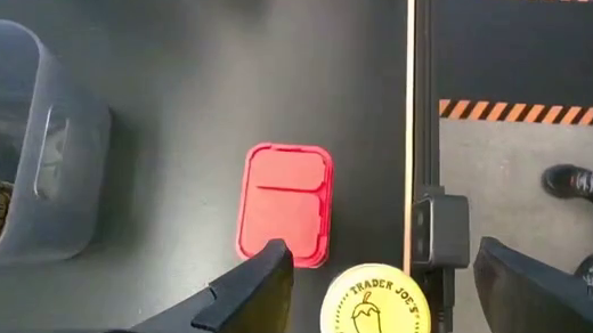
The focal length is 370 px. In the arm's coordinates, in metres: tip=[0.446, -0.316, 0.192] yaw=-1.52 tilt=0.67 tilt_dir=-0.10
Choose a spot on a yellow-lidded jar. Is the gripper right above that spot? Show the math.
Yellow-lidded jar: at (375, 321)
Going straight down, the gripper lands at: (358, 276)
Gap right in the picture ≈ 0.007 m
Gap up in the picture ≈ -0.019 m
Picture right, in the arm's axes = (cos(yaw), sin(yaw)) = (cos(-1.52), sin(-1.52)) = (0.051, -0.999)
Picture up, in the arm's axes = (-sin(yaw), cos(yaw)) = (0.999, 0.051)
Move = gap right × picture right + gap up × picture up = 0.007 × (0.051, -0.999) + (-0.019) × (0.999, 0.051) = (-0.019, -0.008) m
Goal = tip + move = (0.446, -0.316) + (-0.019, -0.008) = (0.427, -0.324) m
Length of the move = √((-0.019)² + (-0.008)²) = 0.021 m
Lined up (within 0.02 m)? 0.021 ≥ 0.02, so no
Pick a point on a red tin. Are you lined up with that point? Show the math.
Red tin: at (285, 202)
Going straight down, the gripper lands at: (358, 276)
Gap right in the picture ≈ -0.035 m
Gap up in the picture ≈ 0.040 m
Picture right, in the arm's axes = (cos(yaw), sin(yaw)) = (cos(-1.52), sin(-1.52)) = (0.051, -0.999)
Picture up, in the arm's axes = (-sin(yaw), cos(yaw)) = (0.999, 0.051)
Move = gap right × picture right + gap up × picture up = -0.035 × (0.051, -0.999) + 0.040 × (0.999, 0.051) = (0.038, 0.037) m
Goal = tip + move = (0.446, -0.316) + (0.038, 0.037) = (0.484, -0.279) m
Length of the move = √(0.038² + 0.037²) = 0.053 m
Lined up (within 0.02 m)? 0.053 ≥ 0.02, so no
